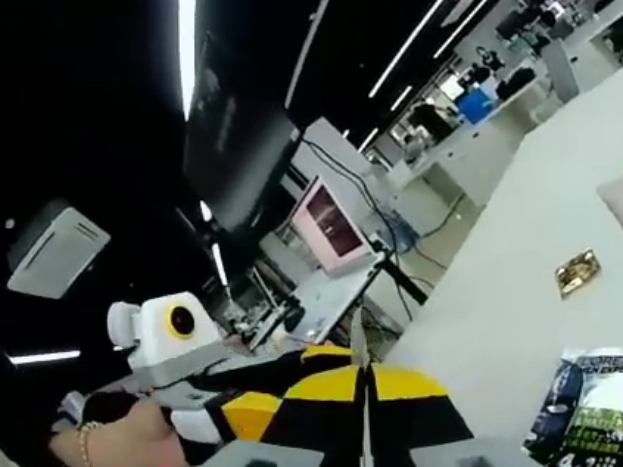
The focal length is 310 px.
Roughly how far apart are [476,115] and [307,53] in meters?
2.003

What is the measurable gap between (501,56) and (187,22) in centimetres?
503.6

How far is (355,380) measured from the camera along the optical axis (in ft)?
0.316

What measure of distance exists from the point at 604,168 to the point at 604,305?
313mm

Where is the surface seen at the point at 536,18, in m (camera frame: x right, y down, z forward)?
(3.276, -3.395, 2.978)

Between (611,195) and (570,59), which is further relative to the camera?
(570,59)

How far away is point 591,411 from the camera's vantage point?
141mm

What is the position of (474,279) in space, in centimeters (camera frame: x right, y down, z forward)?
(30.5, 8.8, 52.5)

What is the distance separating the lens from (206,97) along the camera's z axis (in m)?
0.718

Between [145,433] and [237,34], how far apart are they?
2.991m

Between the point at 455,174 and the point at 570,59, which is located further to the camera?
the point at 455,174

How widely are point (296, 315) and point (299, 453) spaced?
86.6 centimetres

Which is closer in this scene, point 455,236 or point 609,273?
point 609,273

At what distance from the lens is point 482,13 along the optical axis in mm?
3915

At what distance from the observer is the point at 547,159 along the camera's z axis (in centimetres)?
61.0

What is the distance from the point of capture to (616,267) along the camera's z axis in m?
0.221

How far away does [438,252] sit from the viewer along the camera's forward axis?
3018 mm

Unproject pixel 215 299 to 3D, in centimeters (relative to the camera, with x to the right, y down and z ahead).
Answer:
(-162.4, 109.0, 497.3)

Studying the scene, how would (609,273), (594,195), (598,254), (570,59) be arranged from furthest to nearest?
(570,59) > (594,195) > (598,254) > (609,273)

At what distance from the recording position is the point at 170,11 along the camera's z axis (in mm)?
1622

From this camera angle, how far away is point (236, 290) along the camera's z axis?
4808 millimetres

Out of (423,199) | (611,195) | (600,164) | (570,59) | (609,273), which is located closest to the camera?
(611,195)

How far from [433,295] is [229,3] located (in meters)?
2.657
